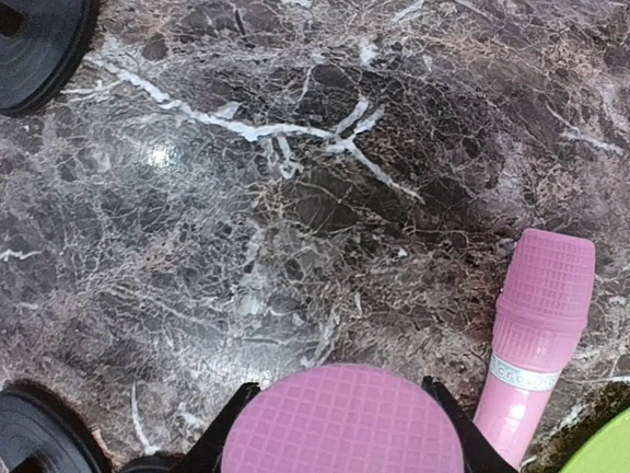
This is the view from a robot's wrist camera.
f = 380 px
[INFO] lateral gap from the fingertips to the pink microphone at [543, 303] (millimetres): 83 to the right
[INFO] forward gripper travel left to the pink microphone at [543, 303] (millimetres): 44
